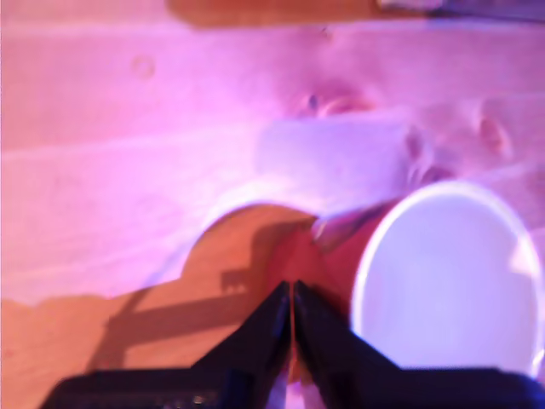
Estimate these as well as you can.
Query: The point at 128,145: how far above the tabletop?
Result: Relative to the tabletop, the height of the point at 128,145 is 0.000 m.
